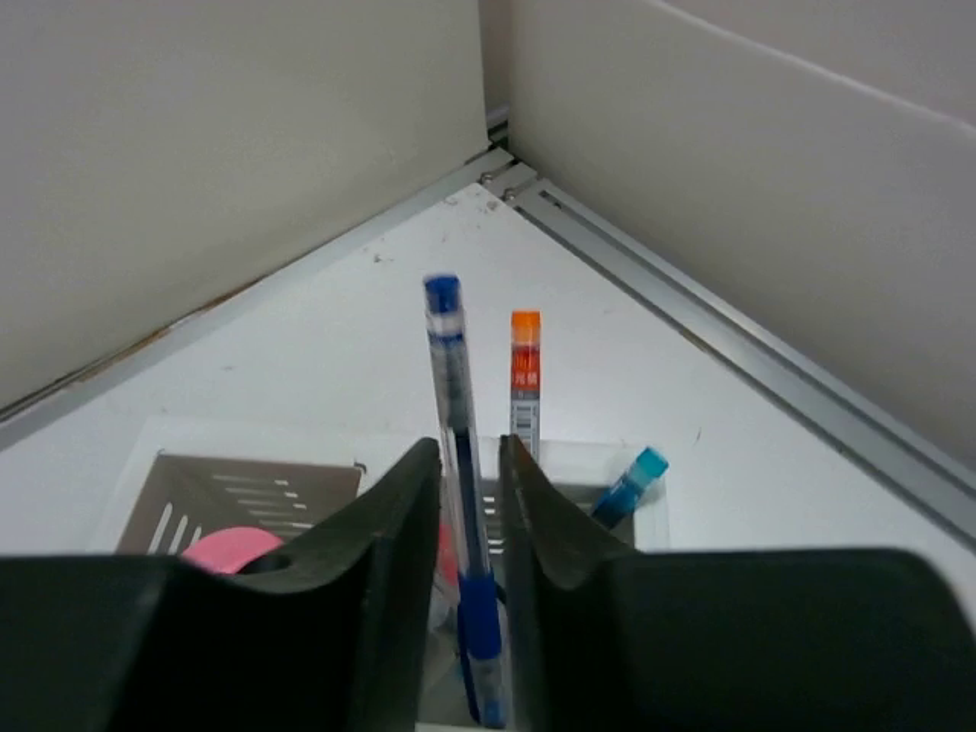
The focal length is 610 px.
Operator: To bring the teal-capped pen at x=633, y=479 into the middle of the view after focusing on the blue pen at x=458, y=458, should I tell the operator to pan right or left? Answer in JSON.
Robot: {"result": "right"}
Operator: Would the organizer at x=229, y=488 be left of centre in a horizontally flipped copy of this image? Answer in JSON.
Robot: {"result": "no"}
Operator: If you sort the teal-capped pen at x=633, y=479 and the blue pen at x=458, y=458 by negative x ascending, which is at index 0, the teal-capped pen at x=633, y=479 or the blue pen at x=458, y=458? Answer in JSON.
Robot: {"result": "the teal-capped pen"}
